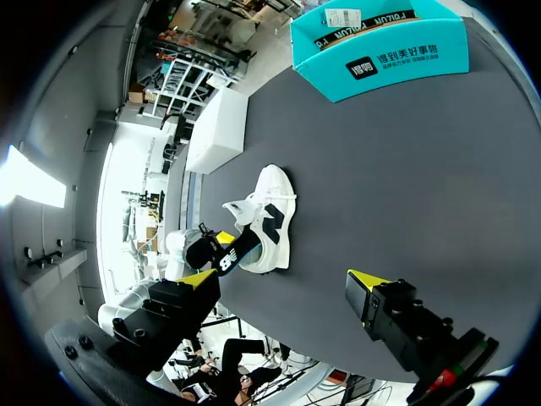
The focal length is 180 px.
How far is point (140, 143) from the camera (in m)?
3.434
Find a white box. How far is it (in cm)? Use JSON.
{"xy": [216, 141], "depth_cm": 59.1}
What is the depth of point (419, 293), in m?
0.226
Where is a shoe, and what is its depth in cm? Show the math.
Location: (267, 211)
Opposite edges: (236, 228), (294, 212)
Size in pixels = sqrt((294 - 236)^2 + (228 - 212)^2) = 60 px
Physical size ≈ 15.1 cm
Depth = focal length * physical size / size in pixels = 180 * 15.1 / 60 = 45.3 cm
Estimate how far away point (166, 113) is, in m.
3.578
